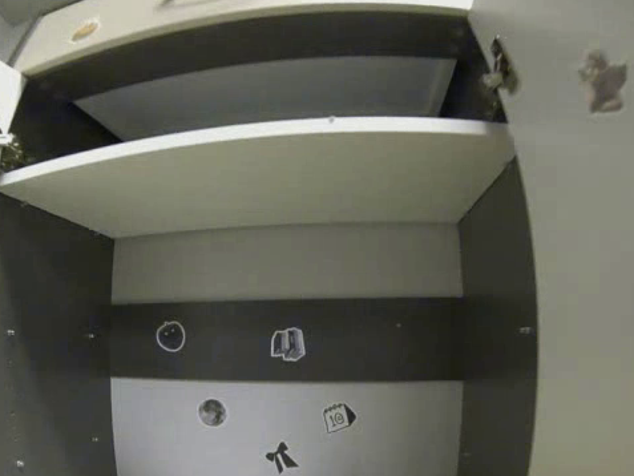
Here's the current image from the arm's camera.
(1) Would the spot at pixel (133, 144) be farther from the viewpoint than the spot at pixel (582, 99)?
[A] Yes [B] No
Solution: A
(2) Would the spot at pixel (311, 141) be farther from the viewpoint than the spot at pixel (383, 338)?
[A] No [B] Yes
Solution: A
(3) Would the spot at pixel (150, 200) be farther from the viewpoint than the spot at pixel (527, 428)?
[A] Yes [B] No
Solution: A
